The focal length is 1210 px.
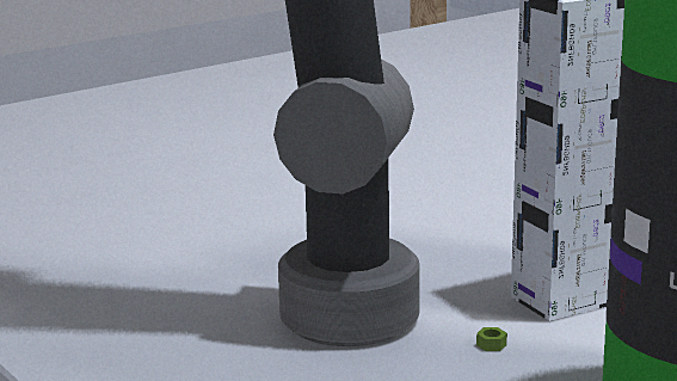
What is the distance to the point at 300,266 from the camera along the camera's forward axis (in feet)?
1.971

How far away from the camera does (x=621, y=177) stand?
49.3 cm

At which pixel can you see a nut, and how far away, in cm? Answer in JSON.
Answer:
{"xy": [491, 339], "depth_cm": 58.5}

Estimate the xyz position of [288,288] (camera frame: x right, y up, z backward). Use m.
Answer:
(-0.025, -0.048, -0.598)

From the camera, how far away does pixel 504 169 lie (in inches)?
33.41

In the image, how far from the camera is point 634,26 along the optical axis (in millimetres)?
468

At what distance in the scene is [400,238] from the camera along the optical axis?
2.391 feet

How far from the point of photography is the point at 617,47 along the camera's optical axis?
0.584 meters

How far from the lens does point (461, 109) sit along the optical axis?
996mm

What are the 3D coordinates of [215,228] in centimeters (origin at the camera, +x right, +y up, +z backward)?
(-7.7, -2.4, -75.0)

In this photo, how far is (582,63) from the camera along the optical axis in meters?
0.577
